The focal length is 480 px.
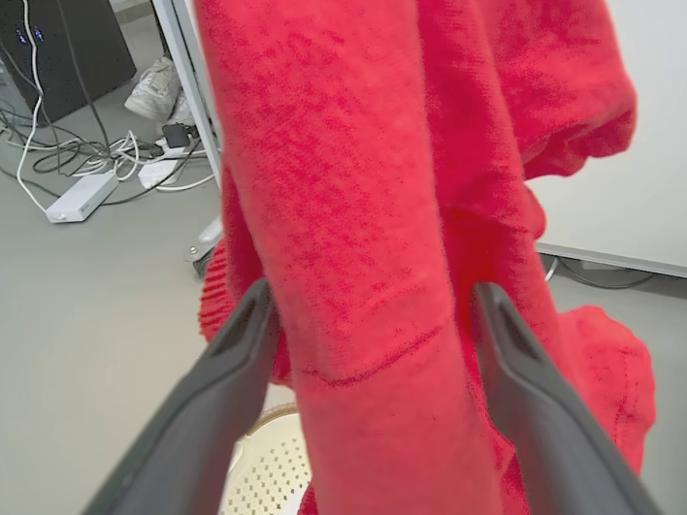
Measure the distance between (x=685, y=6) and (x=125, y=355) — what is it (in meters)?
0.903

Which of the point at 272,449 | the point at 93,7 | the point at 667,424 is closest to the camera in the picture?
the point at 272,449

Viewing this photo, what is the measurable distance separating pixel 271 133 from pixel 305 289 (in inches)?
1.13

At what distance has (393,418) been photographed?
9.5 cm

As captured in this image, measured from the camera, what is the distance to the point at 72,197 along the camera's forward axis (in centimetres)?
121.7

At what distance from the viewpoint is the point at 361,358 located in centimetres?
9.1

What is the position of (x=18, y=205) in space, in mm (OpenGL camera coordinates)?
(-834, 134, -1268)

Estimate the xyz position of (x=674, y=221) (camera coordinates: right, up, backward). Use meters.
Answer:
(0.459, 0.050, -0.619)

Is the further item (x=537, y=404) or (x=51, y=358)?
(x=51, y=358)

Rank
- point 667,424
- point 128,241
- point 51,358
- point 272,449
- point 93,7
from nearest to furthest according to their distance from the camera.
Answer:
point 272,449
point 667,424
point 51,358
point 128,241
point 93,7

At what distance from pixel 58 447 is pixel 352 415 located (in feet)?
2.458

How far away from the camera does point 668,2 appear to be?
0.480 m

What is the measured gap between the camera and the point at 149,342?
31.99 inches

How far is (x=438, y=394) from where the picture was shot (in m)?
0.098

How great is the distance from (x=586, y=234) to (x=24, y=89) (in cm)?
170.5

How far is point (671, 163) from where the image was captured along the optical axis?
1.889ft

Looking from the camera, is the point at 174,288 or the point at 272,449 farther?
the point at 174,288

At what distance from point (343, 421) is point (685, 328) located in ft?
2.507

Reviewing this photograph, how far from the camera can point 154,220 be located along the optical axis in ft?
3.666

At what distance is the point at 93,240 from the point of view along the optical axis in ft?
3.587

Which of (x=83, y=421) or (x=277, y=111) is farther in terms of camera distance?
(x=83, y=421)

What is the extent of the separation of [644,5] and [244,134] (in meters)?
0.592

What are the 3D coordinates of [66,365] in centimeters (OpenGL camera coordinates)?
(-45.7, -17.8, -80.5)
